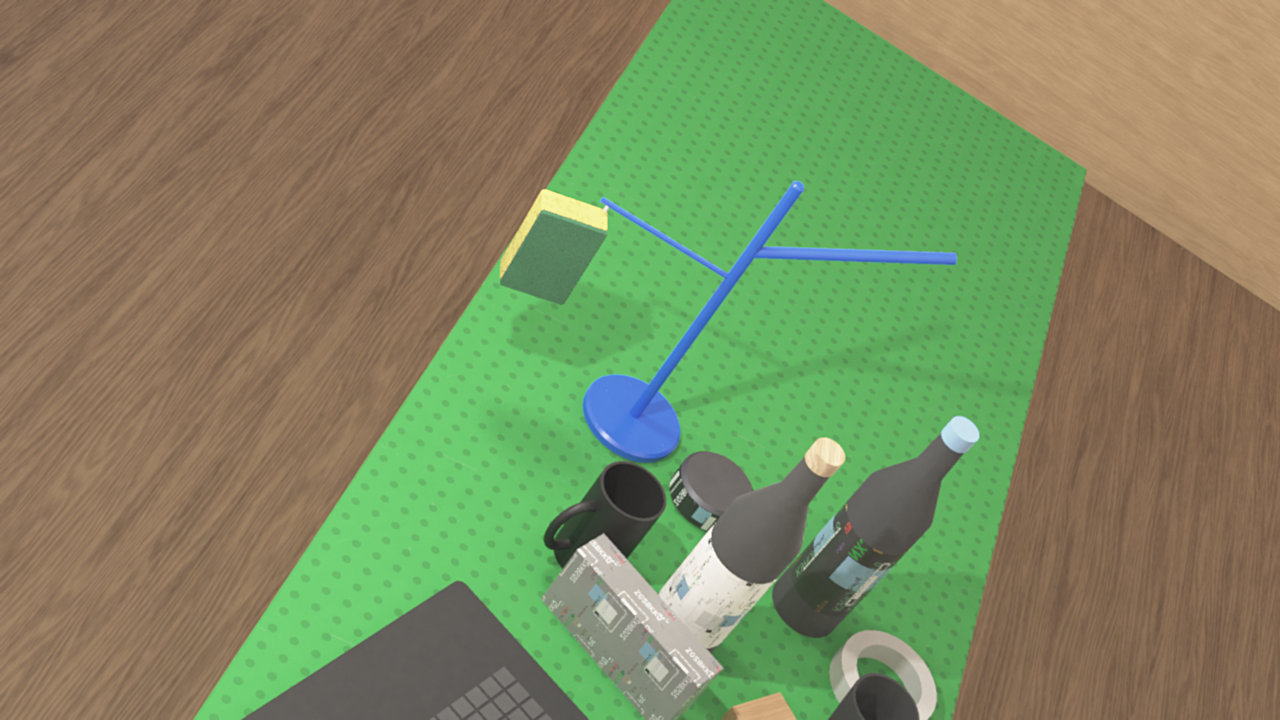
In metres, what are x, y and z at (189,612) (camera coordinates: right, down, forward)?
(-0.638, 0.358, 2.733)

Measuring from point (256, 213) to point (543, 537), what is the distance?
5.413 feet

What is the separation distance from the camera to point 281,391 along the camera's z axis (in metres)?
3.08

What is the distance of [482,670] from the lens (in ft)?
5.65

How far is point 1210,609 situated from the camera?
380.5cm

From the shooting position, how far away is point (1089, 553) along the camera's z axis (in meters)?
3.75

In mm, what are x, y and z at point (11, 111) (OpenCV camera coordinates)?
(-1044, -413, 3205)

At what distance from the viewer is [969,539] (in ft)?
7.10

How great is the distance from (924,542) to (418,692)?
26.86 inches

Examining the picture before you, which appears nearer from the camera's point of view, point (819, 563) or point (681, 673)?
point (681, 673)

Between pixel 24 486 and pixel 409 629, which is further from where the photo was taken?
pixel 24 486

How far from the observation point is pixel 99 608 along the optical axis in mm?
2671

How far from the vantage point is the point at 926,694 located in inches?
76.36

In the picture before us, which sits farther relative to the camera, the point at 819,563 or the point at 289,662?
the point at 819,563

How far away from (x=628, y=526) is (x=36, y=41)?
1.99 m

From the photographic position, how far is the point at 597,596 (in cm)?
177.3

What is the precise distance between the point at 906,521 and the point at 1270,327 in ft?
10.09
